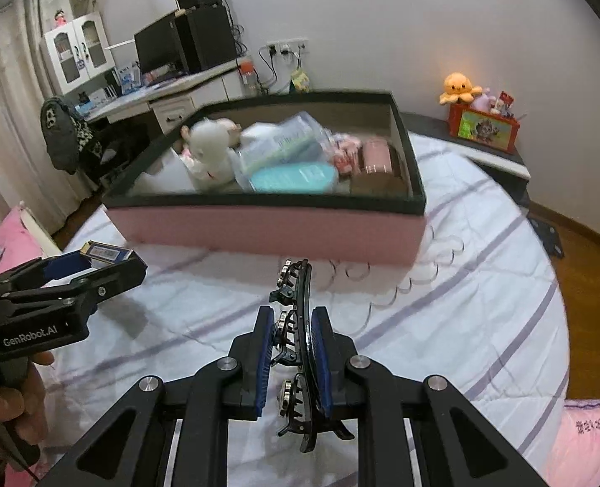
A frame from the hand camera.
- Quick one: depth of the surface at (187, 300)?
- 17.8 cm.
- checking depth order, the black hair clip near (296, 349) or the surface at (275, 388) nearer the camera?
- The black hair clip near (296, 349).
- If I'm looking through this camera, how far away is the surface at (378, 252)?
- 17.1 cm.
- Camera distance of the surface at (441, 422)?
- 4.7 cm.
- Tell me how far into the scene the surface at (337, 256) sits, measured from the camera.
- 18.3 cm.
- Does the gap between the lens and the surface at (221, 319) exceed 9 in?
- No.
